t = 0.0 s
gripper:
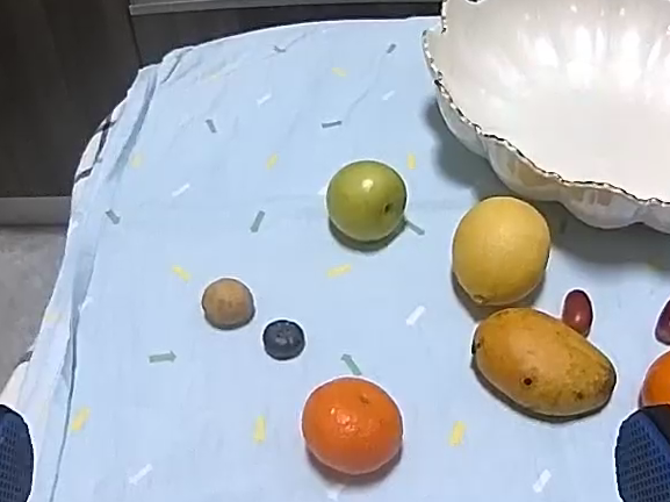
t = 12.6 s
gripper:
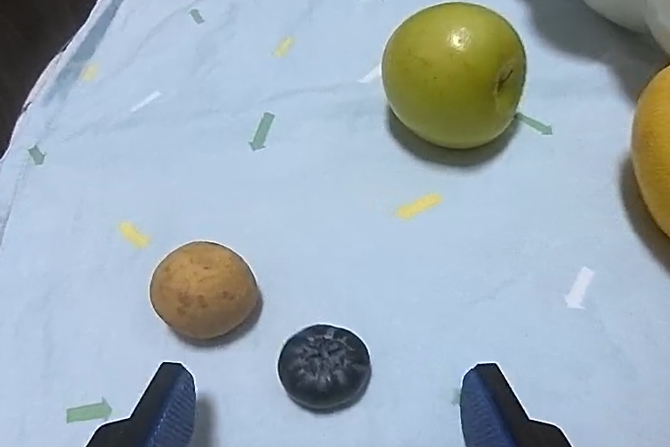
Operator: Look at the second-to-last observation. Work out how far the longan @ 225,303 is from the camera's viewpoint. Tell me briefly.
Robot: Somewhere near 0.384 m.
